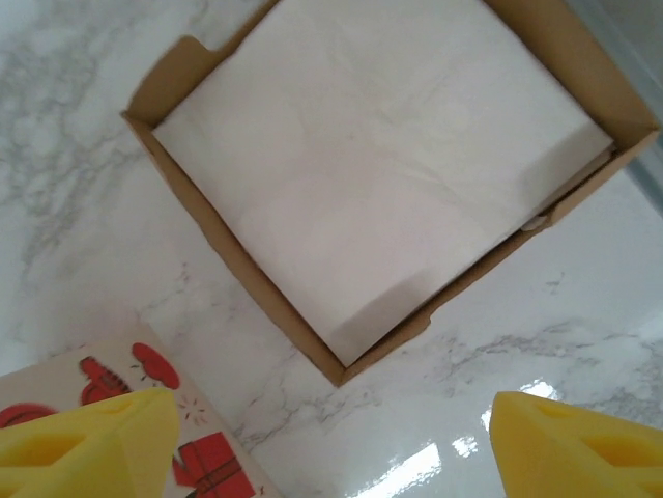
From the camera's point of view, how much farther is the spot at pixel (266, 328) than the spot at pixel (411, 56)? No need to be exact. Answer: 2 inches behind.
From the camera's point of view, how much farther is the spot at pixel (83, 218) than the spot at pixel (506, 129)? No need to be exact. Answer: 3 inches behind.
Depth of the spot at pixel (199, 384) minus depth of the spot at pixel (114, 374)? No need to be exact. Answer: Around 2 inches deeper.
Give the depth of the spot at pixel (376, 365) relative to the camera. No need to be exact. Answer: Roughly 11 inches.
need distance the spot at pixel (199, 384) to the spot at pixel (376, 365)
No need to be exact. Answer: That's roughly 5 inches.
